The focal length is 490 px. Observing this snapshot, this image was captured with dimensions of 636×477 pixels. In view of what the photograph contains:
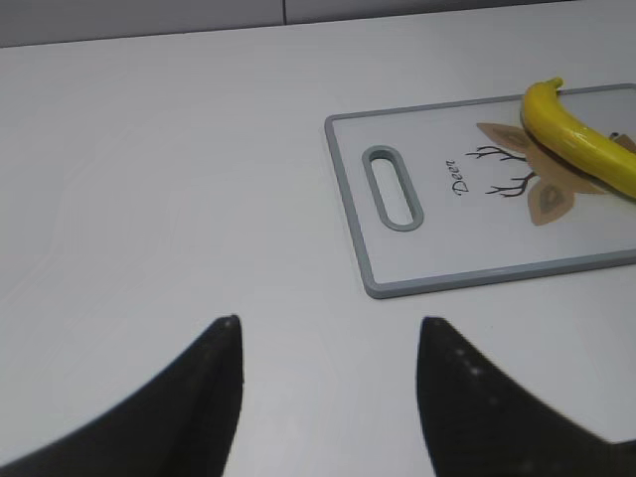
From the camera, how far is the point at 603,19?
669mm

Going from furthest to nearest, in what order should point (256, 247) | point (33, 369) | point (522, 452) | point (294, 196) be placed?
1. point (294, 196)
2. point (256, 247)
3. point (33, 369)
4. point (522, 452)

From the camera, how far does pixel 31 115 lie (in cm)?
54.3

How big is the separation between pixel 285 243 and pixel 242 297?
0.063 m

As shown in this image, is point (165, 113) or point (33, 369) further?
point (165, 113)

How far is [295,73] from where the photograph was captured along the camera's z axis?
1.946ft

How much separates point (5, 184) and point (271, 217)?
263 mm

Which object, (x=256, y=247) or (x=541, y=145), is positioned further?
(x=541, y=145)

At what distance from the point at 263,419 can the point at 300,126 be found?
30.9 cm

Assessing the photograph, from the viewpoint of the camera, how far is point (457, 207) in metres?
0.444

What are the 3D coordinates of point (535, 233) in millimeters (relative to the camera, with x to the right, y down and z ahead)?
(186, 9, 425)

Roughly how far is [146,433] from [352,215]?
0.373 metres

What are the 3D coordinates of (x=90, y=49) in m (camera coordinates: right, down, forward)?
(-0.294, -0.222, 0.629)

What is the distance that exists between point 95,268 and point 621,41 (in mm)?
675

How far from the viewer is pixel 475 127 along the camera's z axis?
1.689 feet

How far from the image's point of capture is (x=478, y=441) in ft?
0.258

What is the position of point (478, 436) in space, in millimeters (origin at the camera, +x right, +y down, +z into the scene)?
(25, 34, 79)

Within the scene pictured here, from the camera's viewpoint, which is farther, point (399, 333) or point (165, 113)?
point (165, 113)

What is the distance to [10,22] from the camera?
617 mm

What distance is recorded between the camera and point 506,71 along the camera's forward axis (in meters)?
0.591

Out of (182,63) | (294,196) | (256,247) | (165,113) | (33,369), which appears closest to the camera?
(33,369)

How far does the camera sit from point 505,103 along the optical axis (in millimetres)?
541

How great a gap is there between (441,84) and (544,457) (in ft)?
1.832
